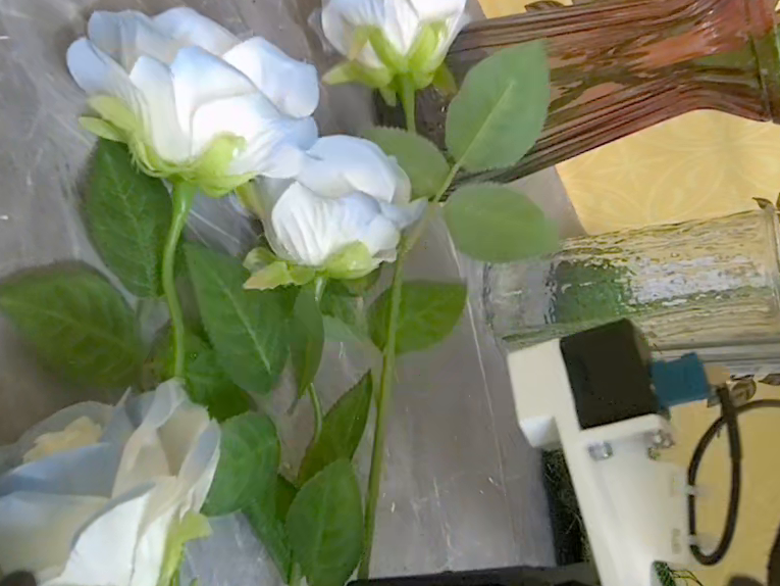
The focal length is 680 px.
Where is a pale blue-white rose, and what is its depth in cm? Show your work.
Pixel: (203, 97)
Edge pixels: (68, 49), (305, 146)
Size in pixels = sqrt((305 - 68)^2 + (146 - 49)^2) = 256 px
True size ≈ 8.9 cm
Distance = focal length * true size / size in pixels = 680 * 8.9 / 256 = 23.6 cm
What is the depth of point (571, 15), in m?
0.379
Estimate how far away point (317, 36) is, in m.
0.386
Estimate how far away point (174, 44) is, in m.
0.228
